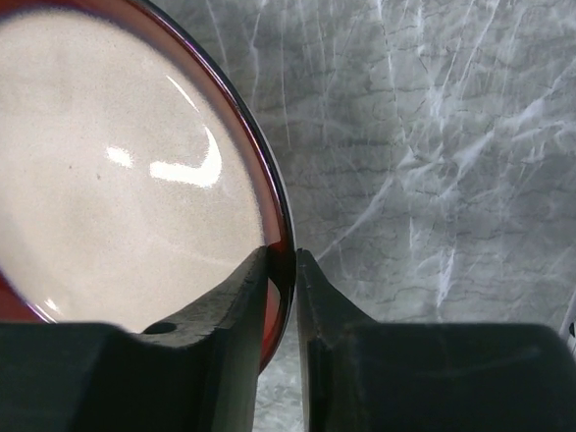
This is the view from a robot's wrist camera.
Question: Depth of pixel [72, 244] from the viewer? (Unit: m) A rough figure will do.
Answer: ~0.21 m

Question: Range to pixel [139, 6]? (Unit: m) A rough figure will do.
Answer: ~0.14 m

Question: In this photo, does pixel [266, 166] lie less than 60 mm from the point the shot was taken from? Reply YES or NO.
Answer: NO

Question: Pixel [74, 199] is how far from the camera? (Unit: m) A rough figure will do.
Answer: ~0.20 m

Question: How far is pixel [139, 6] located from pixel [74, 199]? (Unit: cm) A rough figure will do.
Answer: ~11 cm

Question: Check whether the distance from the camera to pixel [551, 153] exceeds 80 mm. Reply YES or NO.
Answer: YES

